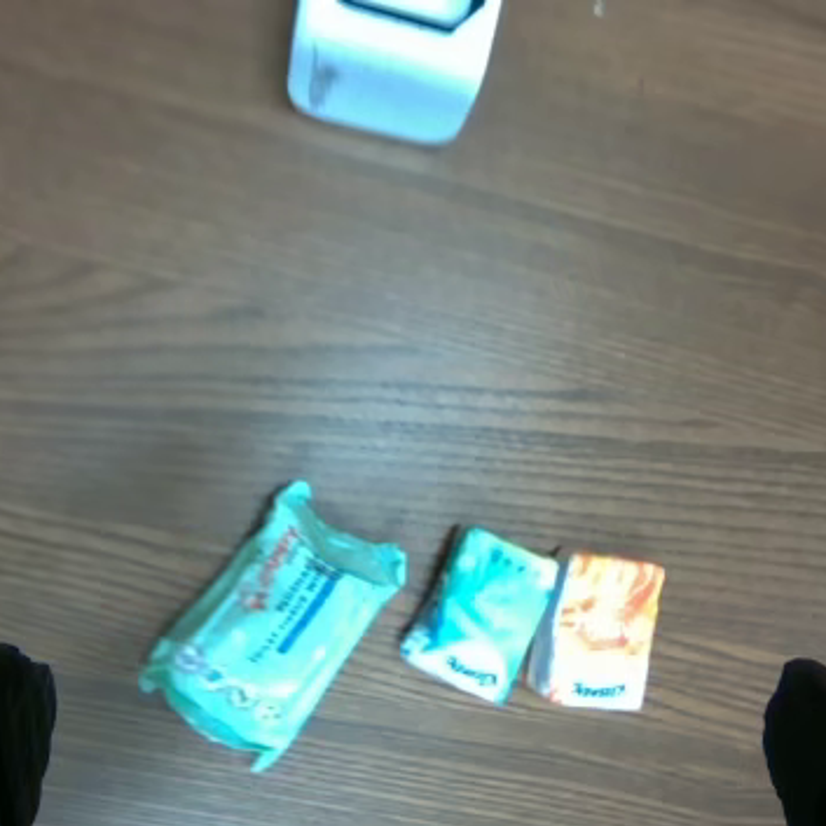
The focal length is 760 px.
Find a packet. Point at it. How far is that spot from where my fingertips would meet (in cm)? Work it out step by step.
Where the fingertips would meet: pixel (394, 691), depth ≈ 9.5 cm
Packet: pixel (246, 658), depth ≈ 34.7 cm
Ahead = object depth - fingertip depth = 34.7 - 9.5 = 25.2 cm
Right of the fingertips ≈ -7.0 cm
Down from the fingertips ≈ 7.4 cm
Straight-line distance = √(ahead² + right² + down²) = √(25.2² + (-7.0)² + 7.4²) = 27.2 cm
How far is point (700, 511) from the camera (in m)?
0.423
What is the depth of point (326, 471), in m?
0.385
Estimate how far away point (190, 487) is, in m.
0.371
